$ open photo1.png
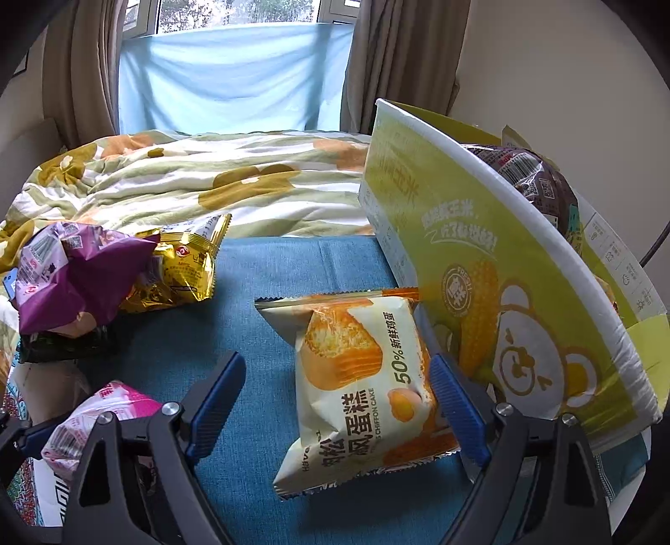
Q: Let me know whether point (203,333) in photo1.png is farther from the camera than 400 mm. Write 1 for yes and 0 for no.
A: 0
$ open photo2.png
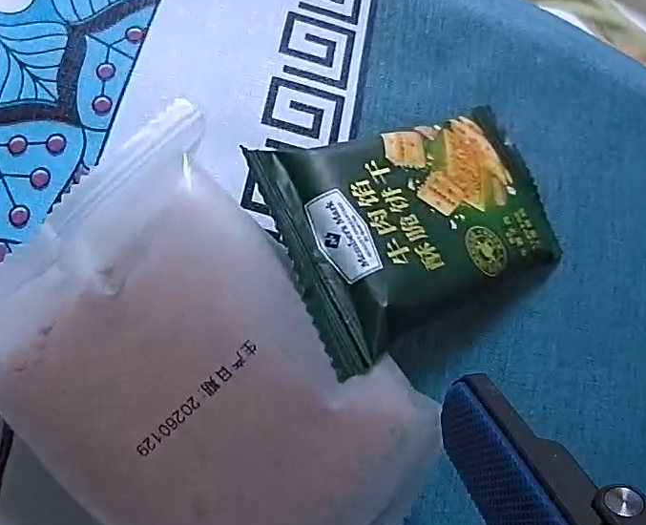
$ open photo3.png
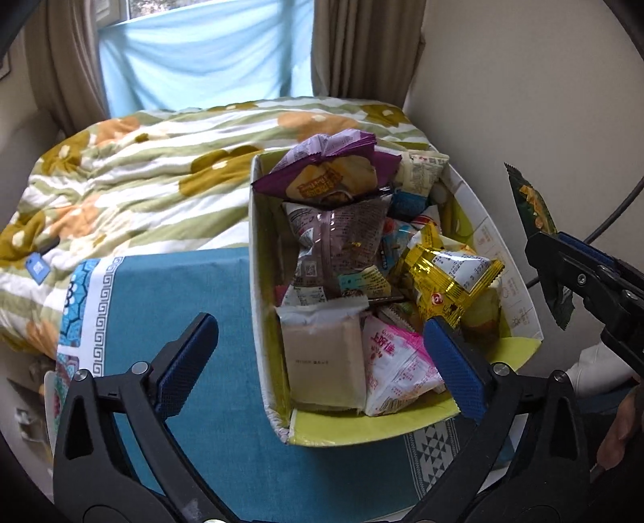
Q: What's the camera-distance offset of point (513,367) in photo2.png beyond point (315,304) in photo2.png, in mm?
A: That's about 41 mm.
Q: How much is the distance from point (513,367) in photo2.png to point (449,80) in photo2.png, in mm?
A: Around 90 mm.
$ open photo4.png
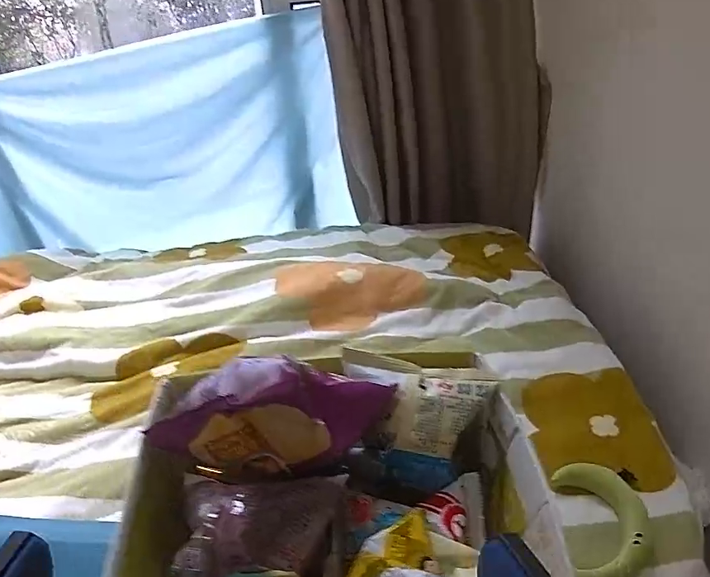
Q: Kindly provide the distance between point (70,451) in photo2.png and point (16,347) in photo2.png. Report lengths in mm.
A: 22 mm
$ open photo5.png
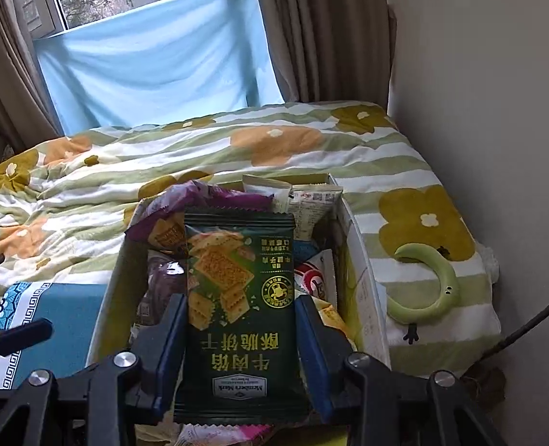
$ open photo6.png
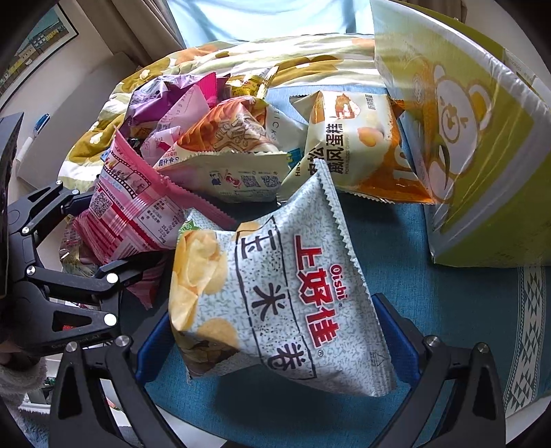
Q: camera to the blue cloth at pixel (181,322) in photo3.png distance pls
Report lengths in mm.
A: It's 281 mm away.
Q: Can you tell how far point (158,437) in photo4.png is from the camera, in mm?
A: Depth: 296 mm.
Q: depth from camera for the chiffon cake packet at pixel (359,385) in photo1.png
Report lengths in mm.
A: Its depth is about 97 mm.
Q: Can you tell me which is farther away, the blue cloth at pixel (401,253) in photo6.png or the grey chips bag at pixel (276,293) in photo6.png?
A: The blue cloth lies farther out.
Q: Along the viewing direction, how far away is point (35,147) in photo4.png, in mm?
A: 1268 mm, roughly.
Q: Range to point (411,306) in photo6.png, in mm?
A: Approximately 114 mm.
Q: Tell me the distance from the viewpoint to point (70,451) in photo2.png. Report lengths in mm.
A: Point (70,451) in photo2.png sits about 100 mm away.
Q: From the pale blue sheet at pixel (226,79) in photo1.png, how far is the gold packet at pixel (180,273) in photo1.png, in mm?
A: Straight line: 1287 mm.
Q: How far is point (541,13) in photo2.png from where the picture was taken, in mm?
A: The camera is 213 mm from point (541,13) in photo2.png.
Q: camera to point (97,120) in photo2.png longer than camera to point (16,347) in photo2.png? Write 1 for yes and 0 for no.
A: 1
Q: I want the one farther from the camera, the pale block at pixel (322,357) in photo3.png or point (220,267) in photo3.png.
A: point (220,267) in photo3.png
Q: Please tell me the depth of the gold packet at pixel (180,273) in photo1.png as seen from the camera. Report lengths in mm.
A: It's about 139 mm away.
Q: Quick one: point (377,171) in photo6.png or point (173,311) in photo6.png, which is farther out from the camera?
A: Looks like point (377,171) in photo6.png.
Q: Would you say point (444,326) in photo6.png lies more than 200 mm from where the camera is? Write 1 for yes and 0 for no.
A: 0
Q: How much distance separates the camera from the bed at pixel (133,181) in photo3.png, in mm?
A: The depth is 700 mm.
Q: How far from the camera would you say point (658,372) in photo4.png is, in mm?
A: Close to 837 mm.
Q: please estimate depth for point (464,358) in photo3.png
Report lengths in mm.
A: It's roughly 76 mm from the lens.
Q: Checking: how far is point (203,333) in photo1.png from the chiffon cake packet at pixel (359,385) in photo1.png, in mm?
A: 119 mm
